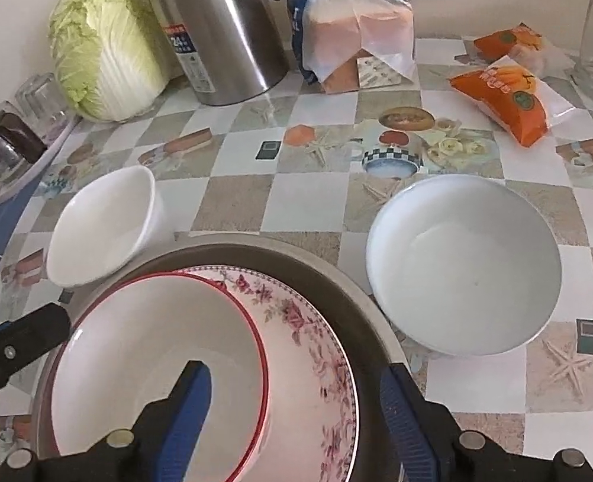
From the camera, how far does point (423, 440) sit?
72mm

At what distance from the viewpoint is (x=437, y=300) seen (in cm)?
20.4

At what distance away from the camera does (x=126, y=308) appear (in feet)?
0.575

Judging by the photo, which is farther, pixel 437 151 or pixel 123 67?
pixel 123 67

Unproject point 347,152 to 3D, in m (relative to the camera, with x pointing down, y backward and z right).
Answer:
(-0.080, -0.318, 0.045)

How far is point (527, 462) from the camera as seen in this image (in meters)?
0.061

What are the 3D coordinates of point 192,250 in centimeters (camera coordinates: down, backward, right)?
(0.6, -22.4, -6.6)

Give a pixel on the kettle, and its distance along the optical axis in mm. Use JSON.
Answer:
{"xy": [215, 15], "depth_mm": 326}

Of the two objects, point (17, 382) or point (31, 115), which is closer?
point (17, 382)

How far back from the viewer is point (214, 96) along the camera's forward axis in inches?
16.11

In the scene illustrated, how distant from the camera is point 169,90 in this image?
48.0cm

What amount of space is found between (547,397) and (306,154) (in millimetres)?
277

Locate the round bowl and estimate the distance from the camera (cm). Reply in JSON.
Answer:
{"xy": [463, 264], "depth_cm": 21.2}

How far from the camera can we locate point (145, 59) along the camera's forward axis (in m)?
0.393

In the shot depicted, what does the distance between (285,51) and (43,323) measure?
437 mm

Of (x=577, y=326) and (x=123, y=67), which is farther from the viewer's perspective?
(x=123, y=67)

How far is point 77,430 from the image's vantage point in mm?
139

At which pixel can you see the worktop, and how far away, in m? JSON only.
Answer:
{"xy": [581, 388], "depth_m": 0.166}

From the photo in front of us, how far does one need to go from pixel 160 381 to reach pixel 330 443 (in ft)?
0.362

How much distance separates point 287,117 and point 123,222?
0.195 meters
